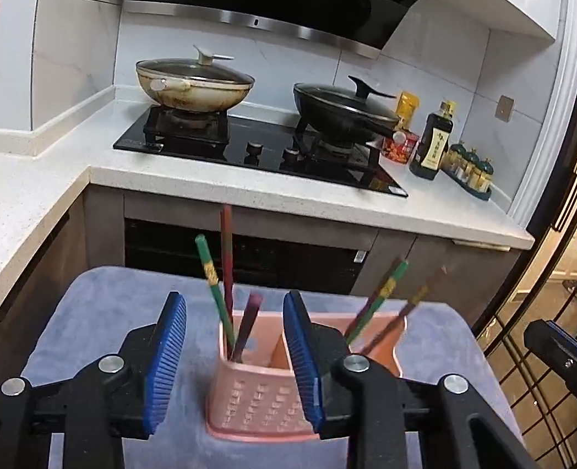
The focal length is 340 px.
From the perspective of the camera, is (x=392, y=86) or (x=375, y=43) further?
(x=392, y=86)

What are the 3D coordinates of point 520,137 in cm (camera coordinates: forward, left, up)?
(99.6, -87.1, 32.7)

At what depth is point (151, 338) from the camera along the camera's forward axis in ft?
0.29

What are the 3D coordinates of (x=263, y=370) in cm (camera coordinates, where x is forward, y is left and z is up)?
(24.5, 1.6, -10.4)

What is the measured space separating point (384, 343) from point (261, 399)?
14.3 cm

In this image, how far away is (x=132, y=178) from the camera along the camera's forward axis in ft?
2.03

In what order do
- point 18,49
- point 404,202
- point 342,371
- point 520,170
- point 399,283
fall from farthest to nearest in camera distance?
point 520,170, point 399,283, point 404,202, point 18,49, point 342,371

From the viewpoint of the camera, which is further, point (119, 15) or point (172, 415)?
point (119, 15)

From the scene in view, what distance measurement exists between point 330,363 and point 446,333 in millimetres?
549

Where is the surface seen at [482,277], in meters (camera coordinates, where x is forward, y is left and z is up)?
(0.994, -0.654, -0.151)

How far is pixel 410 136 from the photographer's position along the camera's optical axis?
112.9 centimetres

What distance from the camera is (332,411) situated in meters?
0.07

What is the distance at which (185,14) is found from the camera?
884 millimetres

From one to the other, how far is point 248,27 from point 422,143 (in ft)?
2.32

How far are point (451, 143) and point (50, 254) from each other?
1.50m

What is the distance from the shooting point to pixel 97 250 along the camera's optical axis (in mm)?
718

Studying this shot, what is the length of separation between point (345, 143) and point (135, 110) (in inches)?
26.53

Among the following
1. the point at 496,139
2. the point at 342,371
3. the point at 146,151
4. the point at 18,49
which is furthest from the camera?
the point at 496,139

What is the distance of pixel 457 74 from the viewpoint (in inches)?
46.55

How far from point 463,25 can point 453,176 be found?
637 millimetres

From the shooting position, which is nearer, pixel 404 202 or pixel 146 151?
pixel 146 151

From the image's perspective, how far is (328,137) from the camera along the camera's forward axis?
38.02 inches

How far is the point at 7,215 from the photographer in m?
0.39
